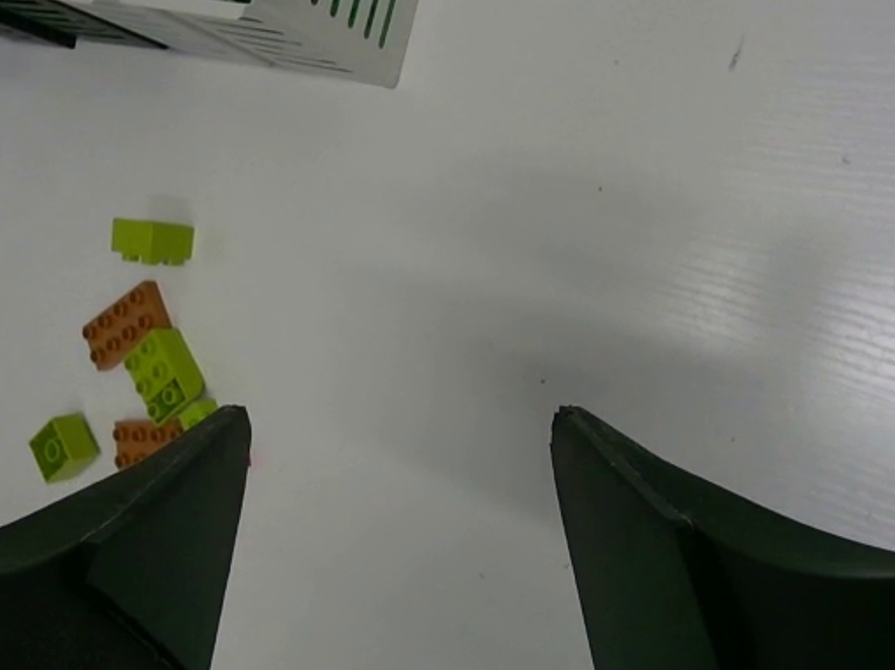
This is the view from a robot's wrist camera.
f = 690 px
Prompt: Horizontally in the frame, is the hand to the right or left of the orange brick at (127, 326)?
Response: right

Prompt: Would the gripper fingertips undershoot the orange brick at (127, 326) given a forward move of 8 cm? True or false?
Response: True.

